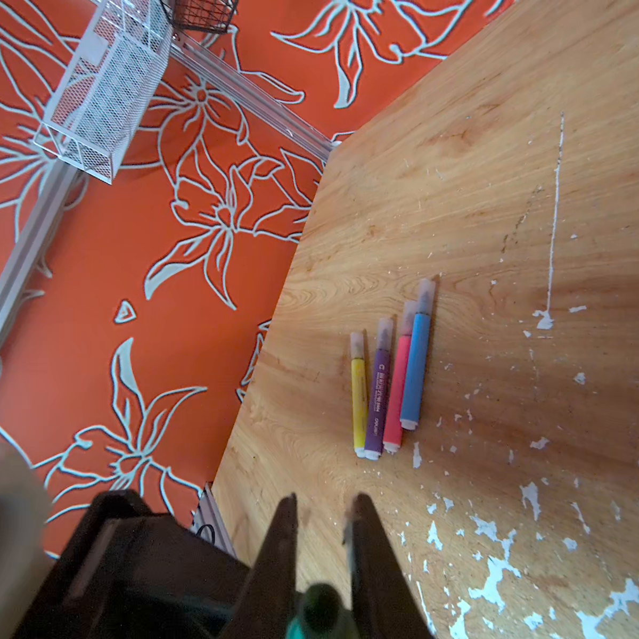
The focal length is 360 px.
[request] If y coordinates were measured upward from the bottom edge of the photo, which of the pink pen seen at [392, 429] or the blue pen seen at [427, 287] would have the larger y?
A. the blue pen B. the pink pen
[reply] A.
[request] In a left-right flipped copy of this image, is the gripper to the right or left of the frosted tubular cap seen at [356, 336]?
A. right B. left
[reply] A.
